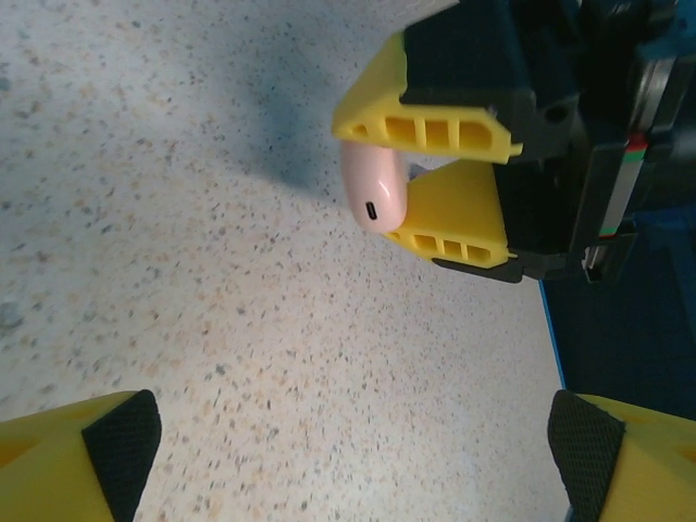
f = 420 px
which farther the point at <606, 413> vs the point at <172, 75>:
The point at <172, 75>
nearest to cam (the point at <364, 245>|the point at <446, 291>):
The point at <364, 245>
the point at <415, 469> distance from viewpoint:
0.261 m
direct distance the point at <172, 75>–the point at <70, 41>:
0.039 m
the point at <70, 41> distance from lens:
0.147 m
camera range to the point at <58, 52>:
0.143 m
